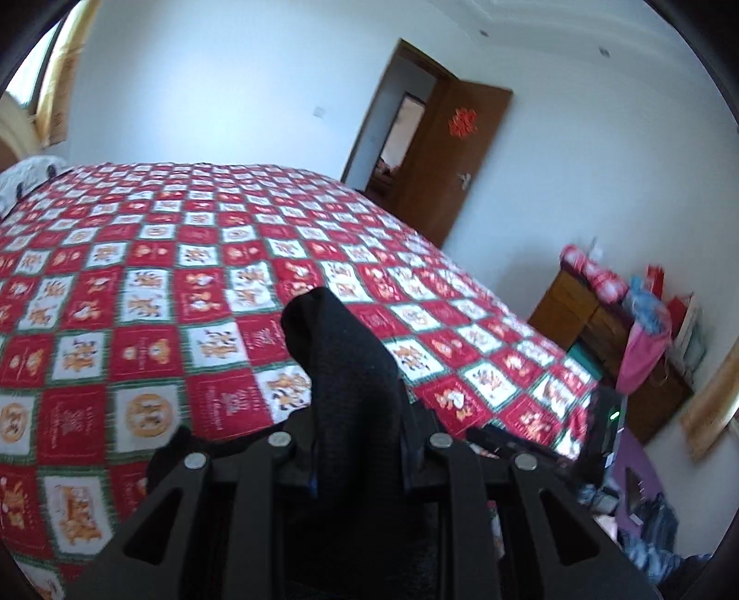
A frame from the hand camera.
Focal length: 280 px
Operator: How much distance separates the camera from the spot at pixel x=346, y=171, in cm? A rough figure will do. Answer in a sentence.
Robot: From the viewpoint of this photo, the spot at pixel x=346, y=171 is 258 centimeters away.
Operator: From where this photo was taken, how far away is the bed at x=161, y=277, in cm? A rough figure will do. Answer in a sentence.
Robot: The depth of the bed at x=161, y=277 is 38 centimeters.
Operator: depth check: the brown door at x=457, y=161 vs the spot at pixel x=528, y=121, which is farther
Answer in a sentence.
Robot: Between the brown door at x=457, y=161 and the spot at pixel x=528, y=121, the one lying at greater depth is the brown door at x=457, y=161.
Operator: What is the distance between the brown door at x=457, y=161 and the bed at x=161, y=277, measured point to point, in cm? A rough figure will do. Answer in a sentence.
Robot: The brown door at x=457, y=161 and the bed at x=161, y=277 are 273 centimeters apart.
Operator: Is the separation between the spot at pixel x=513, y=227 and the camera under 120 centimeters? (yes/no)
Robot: No.
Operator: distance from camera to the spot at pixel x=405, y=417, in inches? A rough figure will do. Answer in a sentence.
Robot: The z-distance from the camera to the spot at pixel x=405, y=417 is 4 inches.
